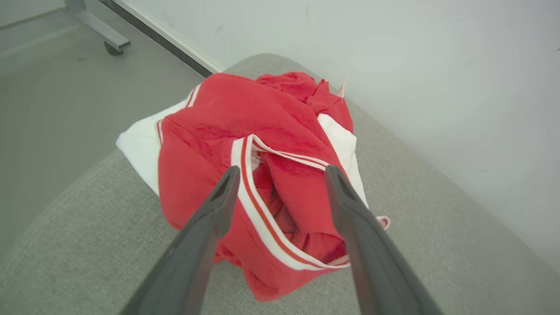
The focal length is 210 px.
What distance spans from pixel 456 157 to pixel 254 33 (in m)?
0.595

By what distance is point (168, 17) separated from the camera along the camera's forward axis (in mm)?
574

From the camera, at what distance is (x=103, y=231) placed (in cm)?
18.8

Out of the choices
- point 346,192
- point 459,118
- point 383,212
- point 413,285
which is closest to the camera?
point 413,285

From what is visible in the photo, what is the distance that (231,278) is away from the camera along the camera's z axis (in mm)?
204

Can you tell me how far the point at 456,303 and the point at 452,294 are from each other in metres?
0.012

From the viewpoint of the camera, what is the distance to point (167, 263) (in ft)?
0.204

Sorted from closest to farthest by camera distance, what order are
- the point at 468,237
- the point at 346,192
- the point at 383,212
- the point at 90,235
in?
the point at 346,192
the point at 90,235
the point at 383,212
the point at 468,237

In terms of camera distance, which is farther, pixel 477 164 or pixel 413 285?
pixel 477 164

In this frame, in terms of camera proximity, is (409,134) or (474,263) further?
(409,134)

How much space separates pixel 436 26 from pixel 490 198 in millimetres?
493

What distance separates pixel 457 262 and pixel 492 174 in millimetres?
358

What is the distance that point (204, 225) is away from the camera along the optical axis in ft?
0.248

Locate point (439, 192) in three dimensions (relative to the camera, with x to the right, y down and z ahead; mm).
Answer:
(312, 50, 415)

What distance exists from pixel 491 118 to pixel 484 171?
158mm

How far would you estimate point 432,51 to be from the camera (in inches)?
16.30

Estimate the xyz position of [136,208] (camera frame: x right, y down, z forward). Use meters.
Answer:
(-0.140, 0.039, 0.205)

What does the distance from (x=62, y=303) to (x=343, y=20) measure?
1.911 feet

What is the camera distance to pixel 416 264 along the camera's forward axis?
11.41 inches

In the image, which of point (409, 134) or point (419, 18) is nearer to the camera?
point (419, 18)

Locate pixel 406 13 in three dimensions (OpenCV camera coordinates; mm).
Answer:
(237, -291, 391)

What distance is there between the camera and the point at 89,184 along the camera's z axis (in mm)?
206

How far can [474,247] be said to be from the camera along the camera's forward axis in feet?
1.210
